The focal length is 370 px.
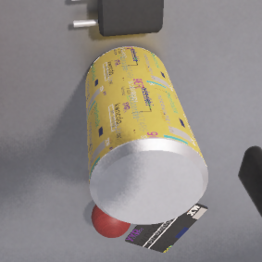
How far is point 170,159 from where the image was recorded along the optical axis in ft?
0.653

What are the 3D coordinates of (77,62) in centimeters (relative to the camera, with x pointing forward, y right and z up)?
(29.2, -4.3, 5.4)

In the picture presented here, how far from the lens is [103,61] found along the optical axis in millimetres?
277

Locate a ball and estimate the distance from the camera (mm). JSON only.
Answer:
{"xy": [107, 224], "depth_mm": 356}

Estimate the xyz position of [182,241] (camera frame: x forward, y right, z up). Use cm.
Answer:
(44.2, 5.7, -12.5)

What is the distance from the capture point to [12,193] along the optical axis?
0.370 m

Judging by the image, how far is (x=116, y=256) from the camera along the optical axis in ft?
1.470

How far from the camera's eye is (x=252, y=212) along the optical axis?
423 millimetres

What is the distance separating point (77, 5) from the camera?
264mm

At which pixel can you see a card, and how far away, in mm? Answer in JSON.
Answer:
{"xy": [165, 231], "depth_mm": 428}

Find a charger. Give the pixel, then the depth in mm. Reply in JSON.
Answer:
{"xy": [127, 5], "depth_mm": 246}

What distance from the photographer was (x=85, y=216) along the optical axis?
401 mm

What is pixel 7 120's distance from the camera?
0.316 meters

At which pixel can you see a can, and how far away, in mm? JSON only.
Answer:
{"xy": [140, 141], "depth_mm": 194}
